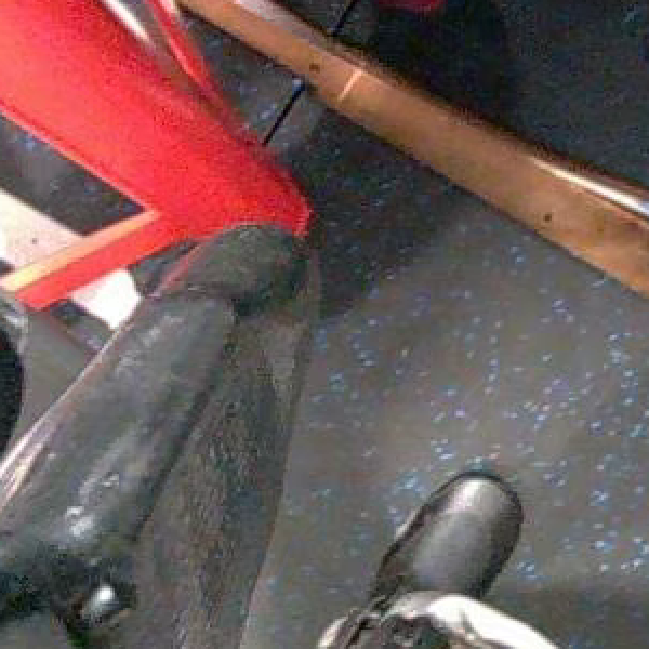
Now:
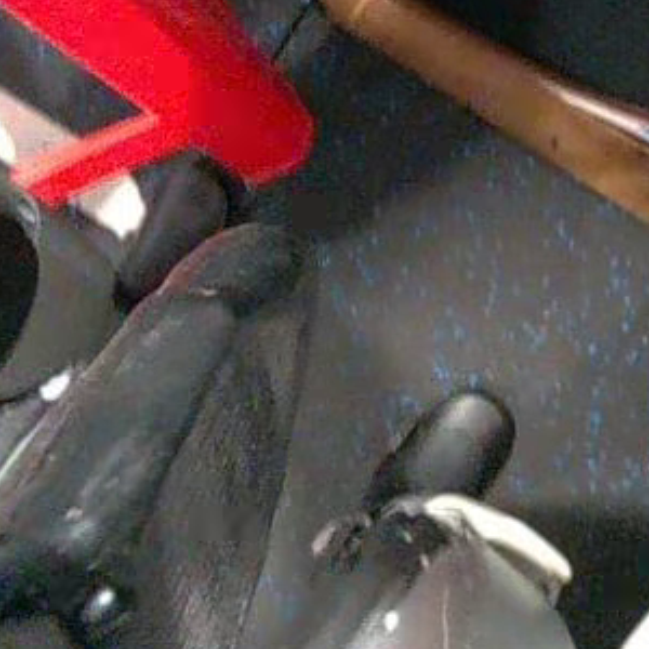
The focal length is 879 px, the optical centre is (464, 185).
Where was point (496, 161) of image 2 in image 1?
[491, 237]
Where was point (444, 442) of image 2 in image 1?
[452, 526]
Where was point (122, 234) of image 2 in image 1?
[114, 326]
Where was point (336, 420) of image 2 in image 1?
[339, 509]
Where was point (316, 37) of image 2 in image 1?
[308, 121]
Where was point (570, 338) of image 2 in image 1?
[573, 415]
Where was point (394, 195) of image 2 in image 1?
[391, 276]
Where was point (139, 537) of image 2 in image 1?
on the gripper
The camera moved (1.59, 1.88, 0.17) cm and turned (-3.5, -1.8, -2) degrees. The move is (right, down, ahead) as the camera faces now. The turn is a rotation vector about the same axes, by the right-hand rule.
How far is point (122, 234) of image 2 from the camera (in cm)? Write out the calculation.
In image 1: (114, 326)
Lens distortion: small
Without the rotation = (114, 326) rotated by (3.5, 1.8, 2) degrees = (144, 259)
Parallax in y = 259 − 234 = 25 px
Pixels from centre = 259 − 185 = 74 px
Depth = (focal length × move down − pixels from centre × move ahead) / parallax = (879 × 1.88 − 74 × 0.17) / 25 = (1652.52 − 12.58) / 25 = 1639.94 / 25 = 65.6 cm
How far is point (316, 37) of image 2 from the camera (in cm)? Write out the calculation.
In image 1: (308, 121)
Lens distortion: small
Without the rotation = (308, 121) rotated by (3.5, 1.8, 2) degrees = (339, 62)
Parallax in y = 62 − 37 = 25 px
Pixels from centre = 62 − 185 = -123 px
Depth = (focal length × move down − pixels from centre × move ahead) / parallax = (879 × 1.88 − (-123) × 0.17) / 25 = (1652.52 − (-20.91)) / 25 = 1673.43 / 25 = 66.9 cm
